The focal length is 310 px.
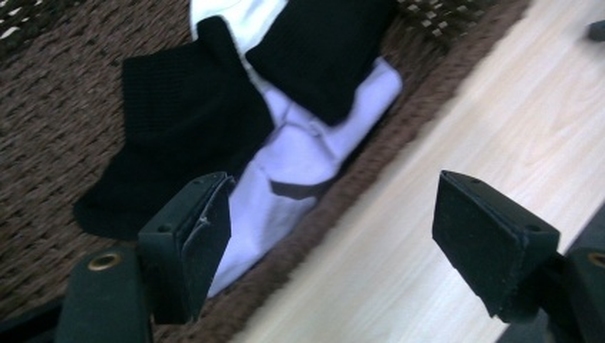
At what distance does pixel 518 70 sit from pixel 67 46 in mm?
371

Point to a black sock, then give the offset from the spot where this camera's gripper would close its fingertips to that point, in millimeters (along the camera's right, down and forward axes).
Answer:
(179, 122), offset (-93, -41, 94)

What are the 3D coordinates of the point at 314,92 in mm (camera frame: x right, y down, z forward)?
(8, -51, 199)

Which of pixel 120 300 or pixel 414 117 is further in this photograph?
pixel 414 117

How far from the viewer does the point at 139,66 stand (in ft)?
0.728

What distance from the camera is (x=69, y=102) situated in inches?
9.08

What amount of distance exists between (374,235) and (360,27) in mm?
156

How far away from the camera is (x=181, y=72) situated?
220mm

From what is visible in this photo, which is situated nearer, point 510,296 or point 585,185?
point 510,296

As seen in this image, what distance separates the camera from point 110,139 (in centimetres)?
22.9

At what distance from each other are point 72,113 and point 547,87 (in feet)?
1.287

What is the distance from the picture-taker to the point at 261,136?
0.684 feet

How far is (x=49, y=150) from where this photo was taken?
225 mm

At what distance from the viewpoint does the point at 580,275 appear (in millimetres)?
57

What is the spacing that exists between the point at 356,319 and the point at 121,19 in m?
0.295

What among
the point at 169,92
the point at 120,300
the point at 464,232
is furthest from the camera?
the point at 169,92

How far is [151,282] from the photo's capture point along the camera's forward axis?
68mm

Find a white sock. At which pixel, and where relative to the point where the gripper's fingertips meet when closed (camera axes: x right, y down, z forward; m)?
[300, 153], offset (-0.011, -0.020, 0.095)

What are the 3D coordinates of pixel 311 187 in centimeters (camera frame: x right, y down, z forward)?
(0.6, 1.1, 20.4)
